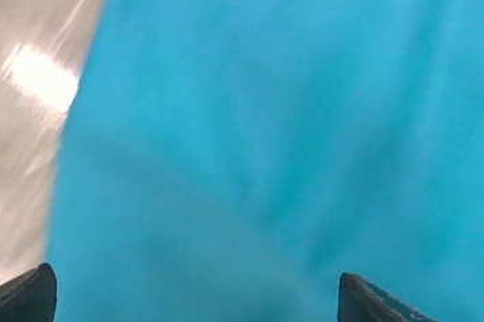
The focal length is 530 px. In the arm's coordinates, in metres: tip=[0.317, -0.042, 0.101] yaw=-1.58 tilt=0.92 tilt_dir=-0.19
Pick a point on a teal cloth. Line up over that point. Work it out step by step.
Teal cloth: pixel (390, 87)
Where the gripper would land: (160, 264)
Offset right in the picture ≈ 0.107 m
Offset up in the picture ≈ 0.083 m
Picture right, in the arm's axes = (cos(yaw), sin(yaw)) = (cos(-1.58), sin(-1.58)) = (-0.009, -1.000)
Picture up, in the arm's axes = (-sin(yaw), cos(yaw)) = (1.000, -0.009)
Move = offset right × picture right + offset up × picture up = 0.107 × (-0.009, -1.000) + 0.083 × (1.000, -0.009) = (0.082, -0.108) m
New position = tip + move = (0.317, -0.042) + (0.082, -0.108) = (0.399, -0.150) m
Length of the move = √(0.082² + (-0.108)²) = 0.136 m
Lined up to begin with (within 0.02 m)? 0.136 ≥ 0.02, so no
